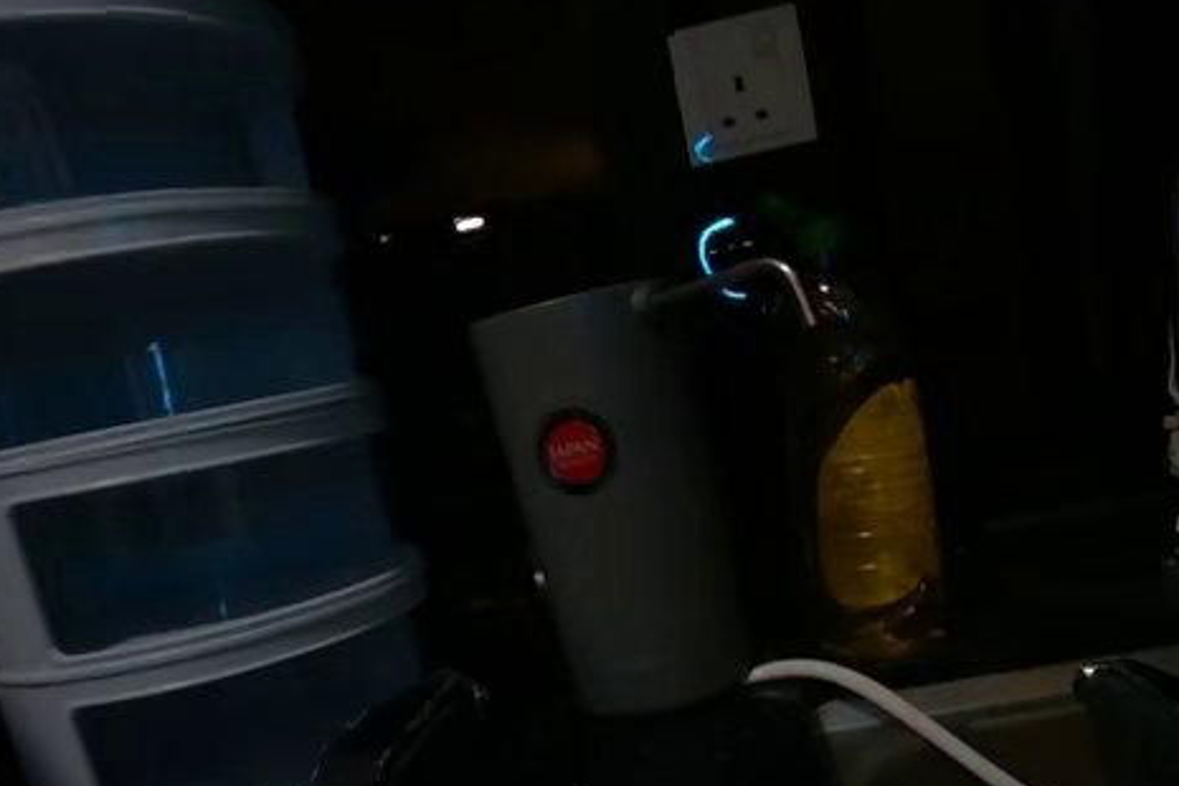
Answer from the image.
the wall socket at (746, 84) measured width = 7.9 centimetres
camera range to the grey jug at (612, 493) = 55.2 centimetres
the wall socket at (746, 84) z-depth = 61.4 centimetres
